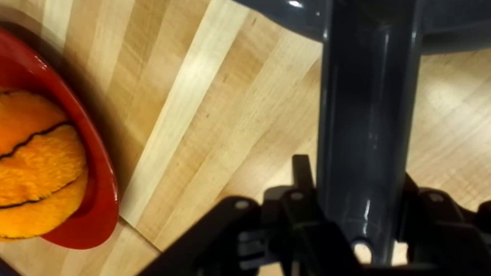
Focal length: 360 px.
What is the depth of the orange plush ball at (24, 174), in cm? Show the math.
Physical span ~ 12.5 cm
Edges: (24, 91), (24, 237)
Span in the image = 237 - 91 = 146 px
Distance from the camera = focal length * physical span / span in the image = 360 * 12.5 / 146 = 30.8 cm
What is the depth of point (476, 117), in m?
0.200
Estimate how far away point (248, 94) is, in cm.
25.6
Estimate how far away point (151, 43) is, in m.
0.274
